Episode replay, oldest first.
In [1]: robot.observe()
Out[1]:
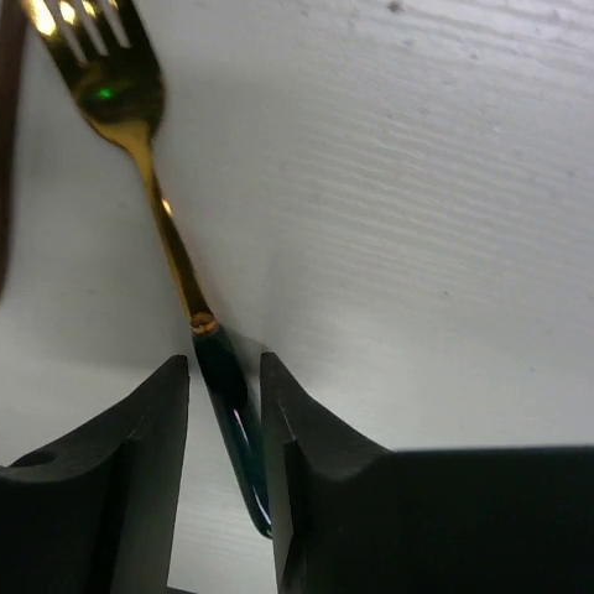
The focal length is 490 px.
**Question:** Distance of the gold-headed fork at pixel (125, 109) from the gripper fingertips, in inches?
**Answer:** about 3.0 inches

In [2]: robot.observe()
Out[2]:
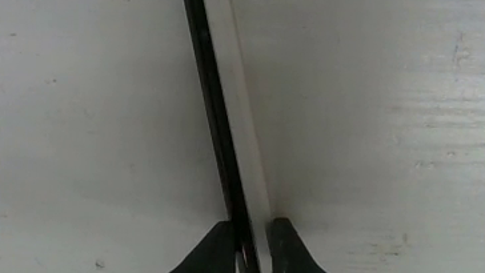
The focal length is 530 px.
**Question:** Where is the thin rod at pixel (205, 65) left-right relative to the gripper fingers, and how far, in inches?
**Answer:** 0.4 inches to the left

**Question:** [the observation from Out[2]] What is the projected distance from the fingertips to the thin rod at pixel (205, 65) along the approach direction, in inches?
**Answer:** about 0.7 inches

